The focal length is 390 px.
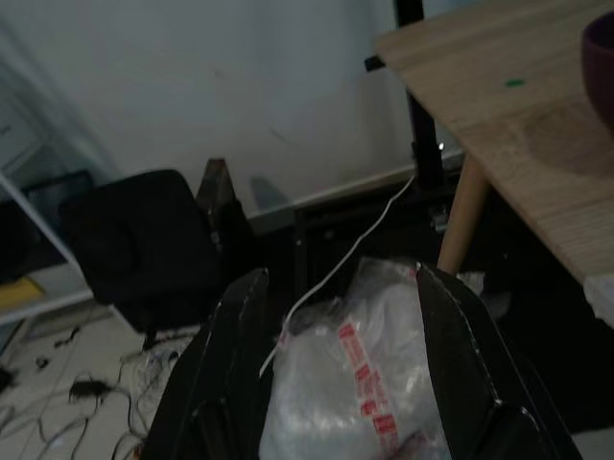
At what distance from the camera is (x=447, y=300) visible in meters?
0.089

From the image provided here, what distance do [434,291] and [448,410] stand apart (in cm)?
2.7

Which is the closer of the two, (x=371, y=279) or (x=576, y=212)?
(x=576, y=212)

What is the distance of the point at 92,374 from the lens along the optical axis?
1.186 m

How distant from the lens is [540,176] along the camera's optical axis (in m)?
0.255

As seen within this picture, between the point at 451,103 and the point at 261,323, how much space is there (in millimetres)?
335

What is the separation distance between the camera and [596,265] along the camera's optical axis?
195mm

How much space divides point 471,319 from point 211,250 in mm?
964

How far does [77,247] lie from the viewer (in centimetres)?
106.5

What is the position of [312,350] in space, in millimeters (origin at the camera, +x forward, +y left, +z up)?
(771, -2, -239)

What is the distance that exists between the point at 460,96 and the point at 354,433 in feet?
1.758

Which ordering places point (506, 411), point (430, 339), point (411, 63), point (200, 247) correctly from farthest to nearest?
point (200, 247)
point (411, 63)
point (430, 339)
point (506, 411)

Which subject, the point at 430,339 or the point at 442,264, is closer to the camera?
the point at 430,339

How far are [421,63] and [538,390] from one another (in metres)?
0.453

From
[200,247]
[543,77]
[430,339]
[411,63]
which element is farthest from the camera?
[200,247]

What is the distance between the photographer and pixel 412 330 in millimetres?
692

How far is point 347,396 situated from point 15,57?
1.177 meters

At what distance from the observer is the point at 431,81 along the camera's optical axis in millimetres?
412

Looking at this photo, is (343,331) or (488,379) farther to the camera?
(343,331)

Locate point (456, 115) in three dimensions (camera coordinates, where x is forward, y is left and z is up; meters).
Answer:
(0.344, -0.127, 0.100)

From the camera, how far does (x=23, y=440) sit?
1.081 meters

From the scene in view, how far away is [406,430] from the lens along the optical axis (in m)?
0.641

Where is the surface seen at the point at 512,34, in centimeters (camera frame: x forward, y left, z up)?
(44.3, -22.8, 22.1)
